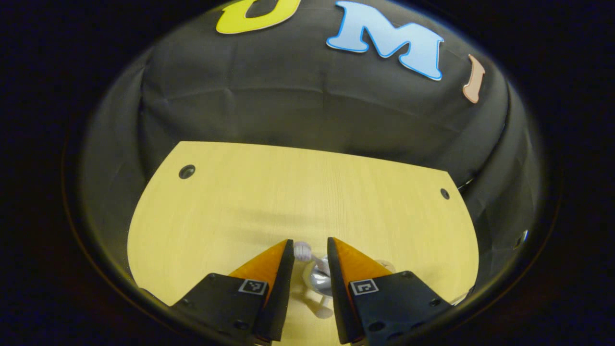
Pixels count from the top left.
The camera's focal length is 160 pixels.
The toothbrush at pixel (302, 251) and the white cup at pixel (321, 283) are 2.7 inches apart.
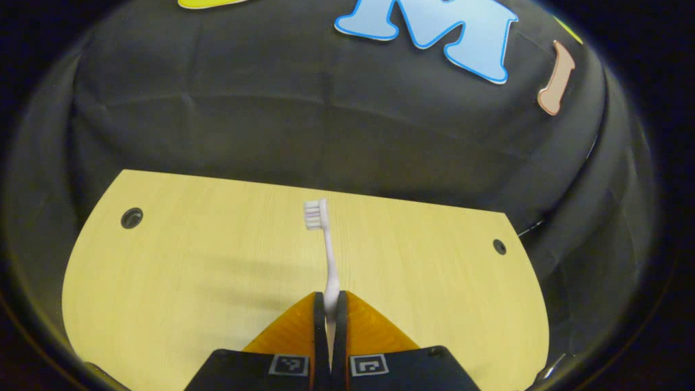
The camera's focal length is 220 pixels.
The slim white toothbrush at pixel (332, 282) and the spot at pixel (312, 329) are 2.0 inches apart.
